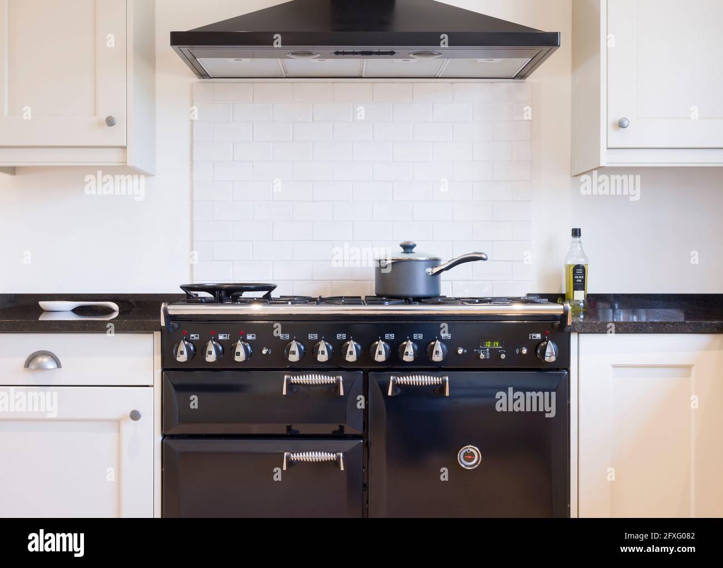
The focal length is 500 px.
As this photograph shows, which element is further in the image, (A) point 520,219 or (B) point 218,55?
(A) point 520,219

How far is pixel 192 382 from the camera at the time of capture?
1630mm

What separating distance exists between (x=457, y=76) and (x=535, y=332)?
122cm

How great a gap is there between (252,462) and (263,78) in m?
1.60

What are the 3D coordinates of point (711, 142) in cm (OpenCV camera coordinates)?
(130, -53, 188)

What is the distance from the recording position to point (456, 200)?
7.40ft

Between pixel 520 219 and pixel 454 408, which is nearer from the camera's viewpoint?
pixel 454 408

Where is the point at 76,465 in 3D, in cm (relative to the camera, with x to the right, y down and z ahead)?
(-93, 60, 166)

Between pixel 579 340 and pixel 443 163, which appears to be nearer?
pixel 579 340

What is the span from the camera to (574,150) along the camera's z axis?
2225 millimetres

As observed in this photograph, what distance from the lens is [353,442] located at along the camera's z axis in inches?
63.7

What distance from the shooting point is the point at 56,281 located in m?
2.27

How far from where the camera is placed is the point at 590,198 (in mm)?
2279

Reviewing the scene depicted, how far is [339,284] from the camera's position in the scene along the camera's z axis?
88.9 inches

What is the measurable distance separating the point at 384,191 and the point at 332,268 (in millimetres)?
414

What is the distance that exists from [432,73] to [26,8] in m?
1.59

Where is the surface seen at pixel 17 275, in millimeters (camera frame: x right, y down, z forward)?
(-1544, -39, 2266)

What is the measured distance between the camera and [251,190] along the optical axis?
2244mm

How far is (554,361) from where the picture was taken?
163cm

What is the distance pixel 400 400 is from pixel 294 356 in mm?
367

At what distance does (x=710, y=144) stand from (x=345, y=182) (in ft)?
4.67
